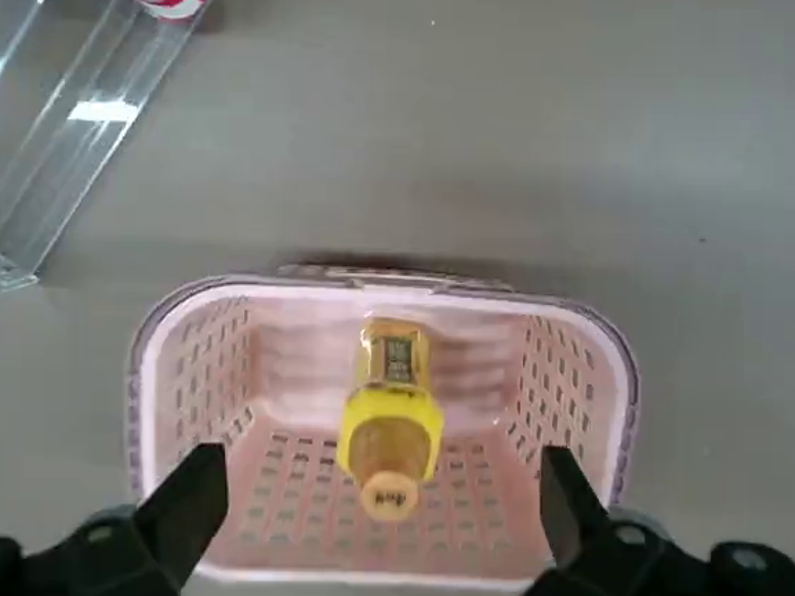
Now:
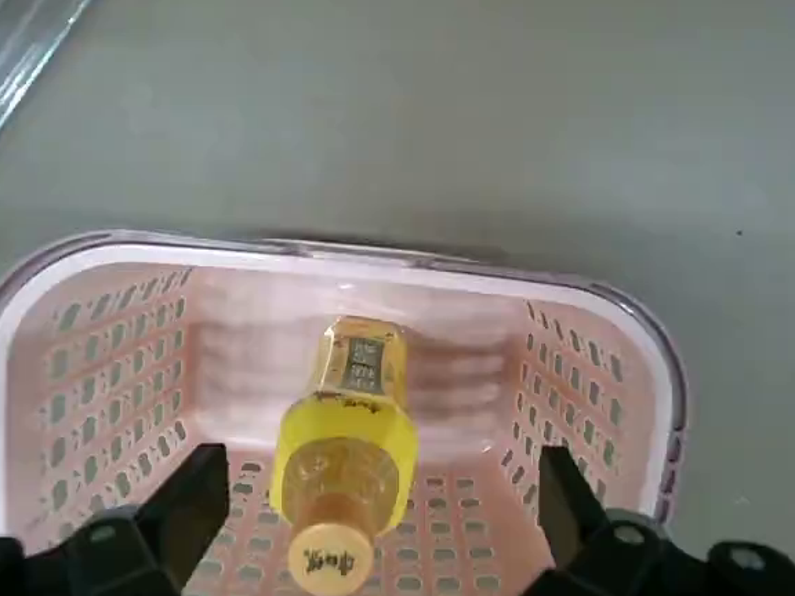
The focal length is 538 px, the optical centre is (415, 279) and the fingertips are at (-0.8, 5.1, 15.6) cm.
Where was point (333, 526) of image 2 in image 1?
[390, 475]
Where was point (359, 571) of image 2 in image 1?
[409, 504]
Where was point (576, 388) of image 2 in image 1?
[563, 374]
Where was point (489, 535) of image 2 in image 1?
[496, 488]
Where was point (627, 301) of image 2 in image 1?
[596, 316]
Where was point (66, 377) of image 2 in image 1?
[183, 376]
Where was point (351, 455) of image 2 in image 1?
[397, 429]
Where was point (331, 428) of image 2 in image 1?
[381, 409]
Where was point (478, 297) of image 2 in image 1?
[486, 308]
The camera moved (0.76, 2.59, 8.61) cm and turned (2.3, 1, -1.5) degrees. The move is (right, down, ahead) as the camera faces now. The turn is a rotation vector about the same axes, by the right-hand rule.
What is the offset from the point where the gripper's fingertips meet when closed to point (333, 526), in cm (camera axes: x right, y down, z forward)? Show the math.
Match in image 1: (390, 475)
Lens distortion: small
Without the rotation = (390, 475) rotated by (-2.3, -1, 1.5) degrees = (375, 499)
Shift in x = 375 - 333 = 42 px
Pixels from centre = 375 - 415 = -40 px
Depth = (focal length * move right - pixels from centre * move ahead) / shift = (538 * 0.76 - (-40) * 8.61) / 42 = (408.88 - (-344.4)) / 42 = 753.28 / 42 = 17.9 cm
Right of the camera = (x - centre x) * depth / focal length = (333 - 415) * 17.9 / 538 = -2.7 cm
Down from the camera = (y - centre y) * depth / focal length = (526 - 279) * 17.9 / 538 = 8.2 cm
Offset = (right, down, depth) - fingertips = (-2.7, 8.2, 17.9) - (-0.8, 5.1, 15.6) = (-1.9, 3.1, 2.3) cm
Between the fingers? no
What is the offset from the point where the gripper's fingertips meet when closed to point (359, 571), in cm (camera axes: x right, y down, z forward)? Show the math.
Match in image 1: (409, 504)
Lens distortion: small
Without the rotation = (409, 504) rotated by (-2.3, -1, 1.5) degrees = (393, 530)
Shift in y = 530 - 571 = -41 px
Pixels from centre = 530 - 279 = 251 px
Depth = (focal length * move down - pixels from centre * move ahead) / shift = (538 * 2.59 - 251 * 8.61) / (-41) = (1393.42 - 2161.11) / (-41) = -767.69 / (-41) = 18.7 cm
Right of the camera = (x - centre x) * depth / focal length = (359 - 415) * 18.7 / 538 = -1.9 cm
Down from the camera = (y - centre y) * depth / focal length = (571 - 279) * 18.7 / 538 = 10.1 cm
Offset = (right, down, depth) - fingertips = (-1.9, 10.1, 18.7) - (-0.8, 5.1, 15.6) = (-1.1, 5.0, 3.1) cm
Between the fingers? no
